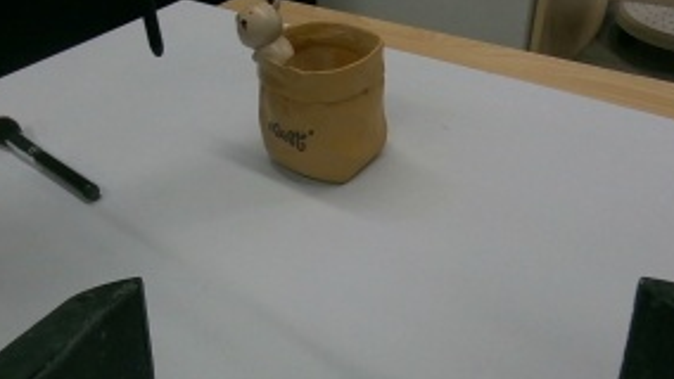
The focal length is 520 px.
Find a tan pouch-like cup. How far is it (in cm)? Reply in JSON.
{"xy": [323, 124], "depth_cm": 30.4}
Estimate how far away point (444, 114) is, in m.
0.385
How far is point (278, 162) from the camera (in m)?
0.346
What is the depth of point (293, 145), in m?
0.323
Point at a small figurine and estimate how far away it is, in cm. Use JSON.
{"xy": [259, 22], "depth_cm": 28.7}
